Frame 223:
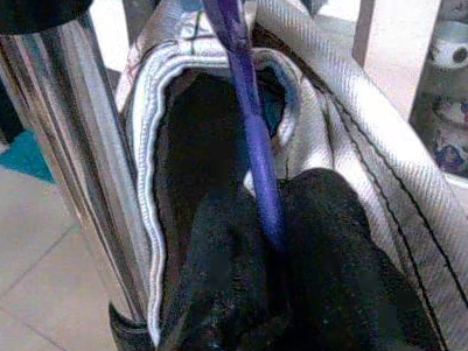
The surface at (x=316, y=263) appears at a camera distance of 2.5in.
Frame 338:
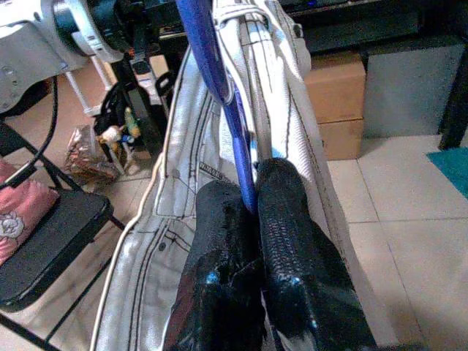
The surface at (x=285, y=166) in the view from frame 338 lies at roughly 3.7in from the camera.
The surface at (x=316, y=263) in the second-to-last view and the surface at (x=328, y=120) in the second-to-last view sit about 1.9in from each other.
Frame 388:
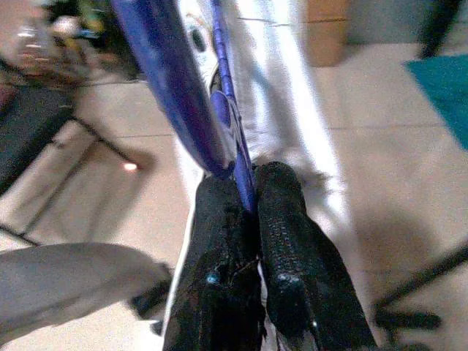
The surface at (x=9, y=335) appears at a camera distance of 12.6in.
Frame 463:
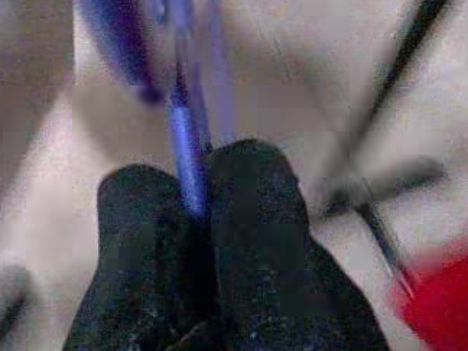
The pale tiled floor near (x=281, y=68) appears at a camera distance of 36.4in.
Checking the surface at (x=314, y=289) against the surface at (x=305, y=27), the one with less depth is the surface at (x=314, y=289).
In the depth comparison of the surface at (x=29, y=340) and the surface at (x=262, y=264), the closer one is the surface at (x=262, y=264).
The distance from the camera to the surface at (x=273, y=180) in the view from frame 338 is 3.3in.
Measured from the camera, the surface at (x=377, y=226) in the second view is 41.8in away.
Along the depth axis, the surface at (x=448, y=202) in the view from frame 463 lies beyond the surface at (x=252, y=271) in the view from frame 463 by 31.1in.
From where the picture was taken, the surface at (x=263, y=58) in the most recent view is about 36.6in away.
